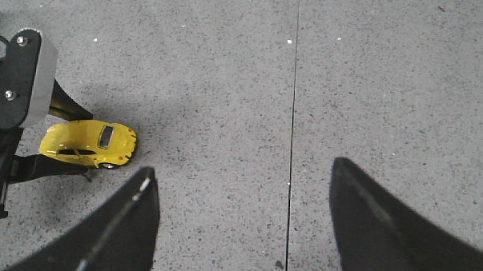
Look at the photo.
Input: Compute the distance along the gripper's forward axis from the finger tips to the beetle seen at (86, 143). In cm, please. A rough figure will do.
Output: 25 cm
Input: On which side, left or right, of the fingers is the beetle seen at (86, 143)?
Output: left
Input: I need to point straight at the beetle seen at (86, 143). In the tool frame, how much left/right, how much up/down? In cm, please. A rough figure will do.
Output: left 16 cm / down 12 cm
